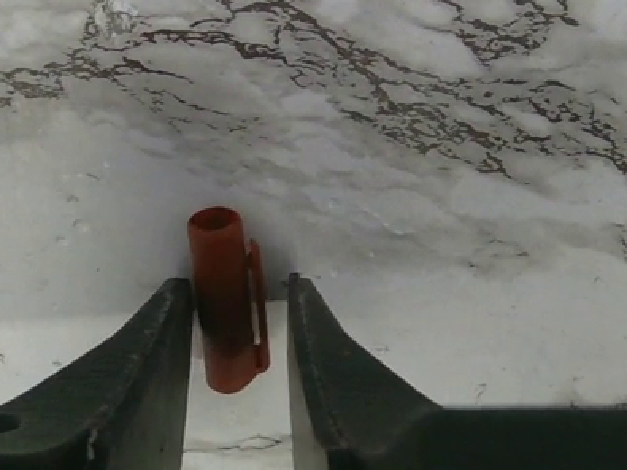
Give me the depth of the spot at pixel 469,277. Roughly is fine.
16 cm
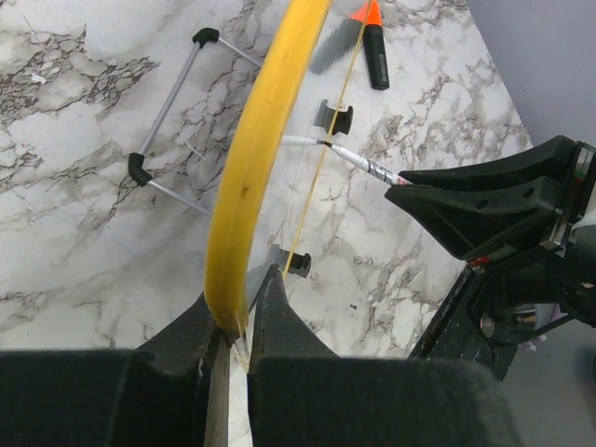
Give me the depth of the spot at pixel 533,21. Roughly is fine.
66 cm
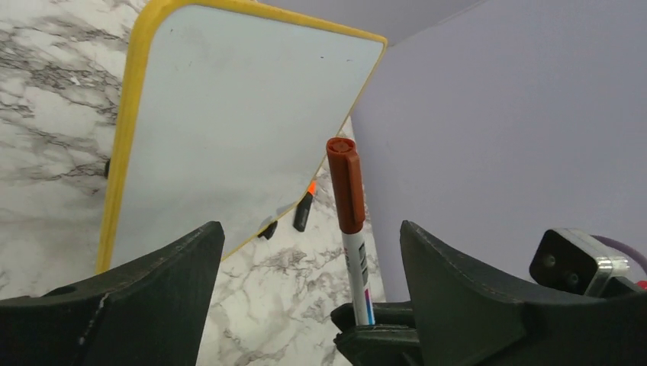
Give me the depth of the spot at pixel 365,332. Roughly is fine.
17 cm
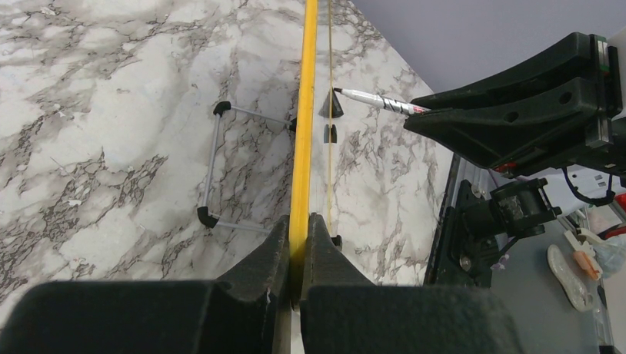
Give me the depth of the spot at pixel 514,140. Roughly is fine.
24 cm
